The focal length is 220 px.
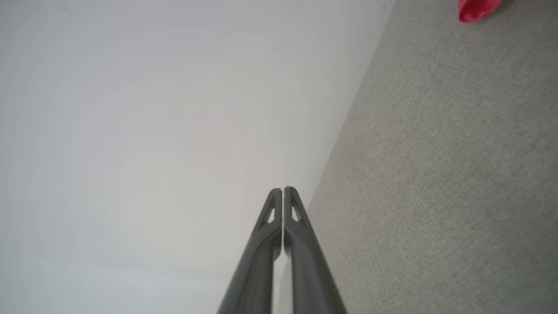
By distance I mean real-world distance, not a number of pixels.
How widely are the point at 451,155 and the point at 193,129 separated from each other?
53.8 centimetres

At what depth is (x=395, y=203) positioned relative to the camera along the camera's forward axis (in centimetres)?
21.3

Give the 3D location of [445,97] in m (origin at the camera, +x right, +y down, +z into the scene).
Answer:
(0.139, -0.048, 0.179)

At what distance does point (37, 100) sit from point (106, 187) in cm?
27.1

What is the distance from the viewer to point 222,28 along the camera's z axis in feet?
1.511

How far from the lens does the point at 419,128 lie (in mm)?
202

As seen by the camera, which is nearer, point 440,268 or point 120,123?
point 440,268

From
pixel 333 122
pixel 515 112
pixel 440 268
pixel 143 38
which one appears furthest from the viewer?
pixel 333 122

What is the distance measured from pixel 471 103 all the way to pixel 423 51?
9.3 cm

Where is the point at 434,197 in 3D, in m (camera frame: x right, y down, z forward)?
(0.124, 0.034, 0.172)

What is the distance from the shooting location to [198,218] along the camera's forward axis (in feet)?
2.336

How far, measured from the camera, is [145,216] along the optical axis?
68.6cm

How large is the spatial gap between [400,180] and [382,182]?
2.6 cm

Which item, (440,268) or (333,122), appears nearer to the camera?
(440,268)

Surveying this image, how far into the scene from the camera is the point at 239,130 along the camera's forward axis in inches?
22.46

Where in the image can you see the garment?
(477, 9)

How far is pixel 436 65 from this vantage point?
7.71 inches

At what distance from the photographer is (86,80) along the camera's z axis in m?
0.480
